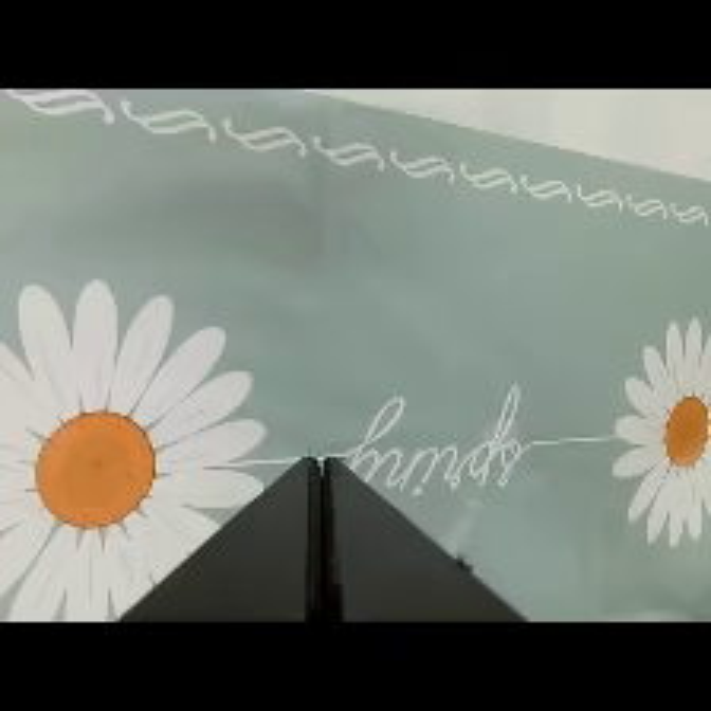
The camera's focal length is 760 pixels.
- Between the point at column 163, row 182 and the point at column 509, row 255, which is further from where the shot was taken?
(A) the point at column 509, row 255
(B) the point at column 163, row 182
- (A)
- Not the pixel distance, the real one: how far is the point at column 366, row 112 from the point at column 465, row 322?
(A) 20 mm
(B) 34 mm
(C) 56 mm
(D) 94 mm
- (D)
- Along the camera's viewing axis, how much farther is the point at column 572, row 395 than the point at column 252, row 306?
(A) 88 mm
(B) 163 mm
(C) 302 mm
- (A)
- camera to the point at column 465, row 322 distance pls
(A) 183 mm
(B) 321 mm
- (B)
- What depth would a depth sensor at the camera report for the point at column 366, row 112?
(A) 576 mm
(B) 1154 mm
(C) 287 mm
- (C)
